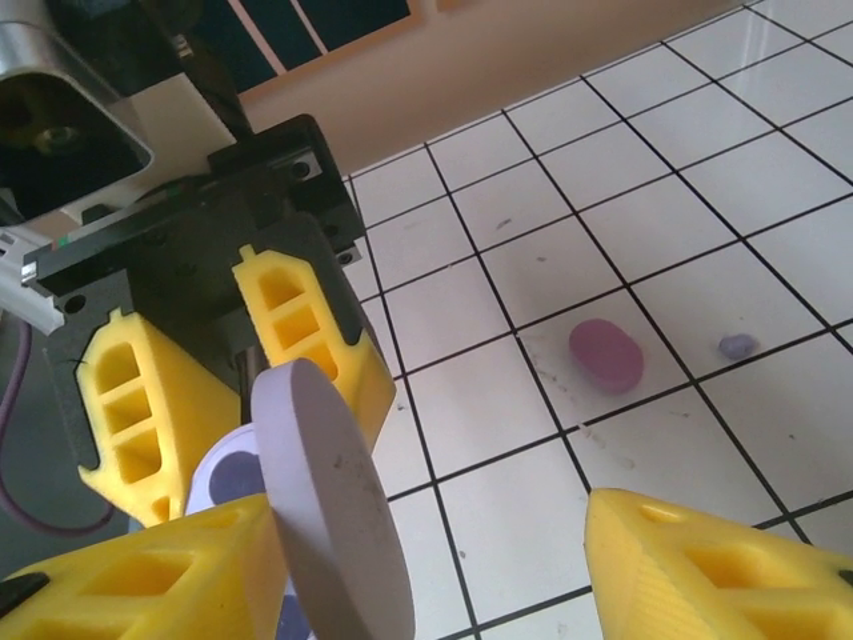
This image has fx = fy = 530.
If a line-scan sensor read this frame column by column starting from the right edge, which would it capture first, the lid seen at (x=327, y=494) or the small purple nub seen at (x=736, y=346)?
[A] the small purple nub
[B] the lid

[A]

To put the lid seen at (x=327, y=494) on the opposite side of the small purple nub seen at (x=736, y=346) in the camera's view, should it be moved left or right?
[A] left
[B] right

[B]

If both were the same real size, which would look smaller in the photo: the lid seen at (x=327, y=494) or the small purple nub seen at (x=736, y=346)?
[A] the small purple nub
[B] the lid

[A]

With image rows numbered from the top starting at zero, is the row number of the lid seen at (x=327, y=494) smaller than that of the small purple nub seen at (x=736, y=346)?
[A] no
[B] yes

[A]

If you crop this photo a little at a time from the top edge, which of the small purple nub seen at (x=736, y=346) or the lid seen at (x=327, y=494) gets cut off first?
[A] the small purple nub
[B] the lid

[A]

